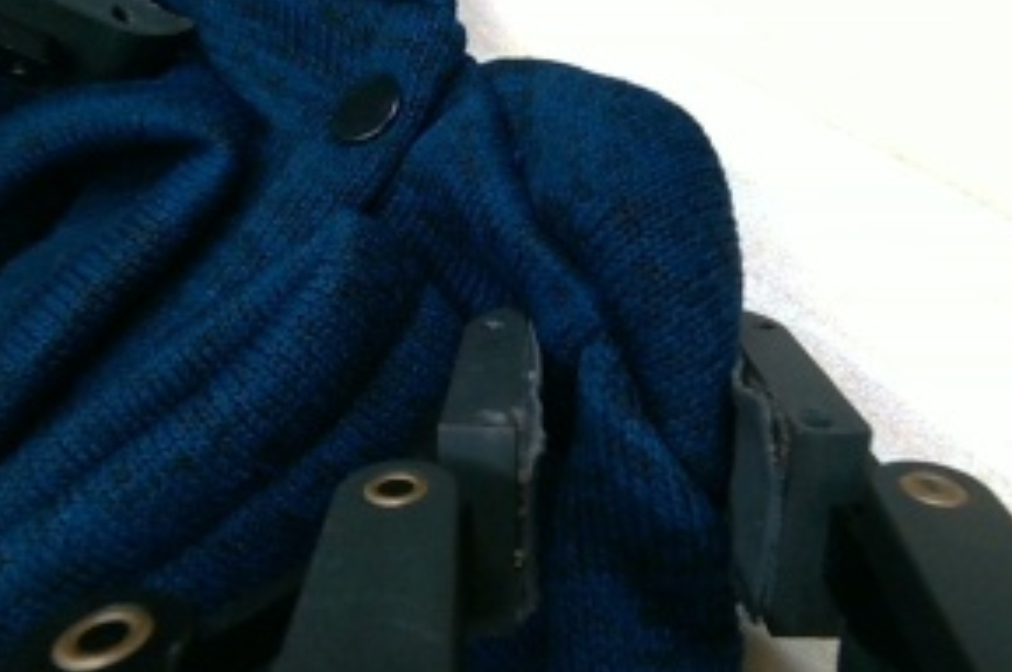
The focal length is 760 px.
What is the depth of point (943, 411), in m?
0.11
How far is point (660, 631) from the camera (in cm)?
8.0
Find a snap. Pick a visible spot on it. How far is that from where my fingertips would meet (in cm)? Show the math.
Where the fingertips would meet: pixel (612, 369), depth ~ 11.2 cm
Snap: pixel (369, 103), depth ~ 10.1 cm
Forward = object depth - fingertip depth = 10.1 - 11.2 = -1.1 cm
Right of the fingertips ~ -3.3 cm
Down from the fingertips ~ -3.6 cm
Distance = sqrt(forward**2 + right**2 + down**2) = sqrt((-1.1)**2 + (-3.3)**2 + (-3.6)**2) = 5.0 cm
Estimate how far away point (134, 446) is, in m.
0.09
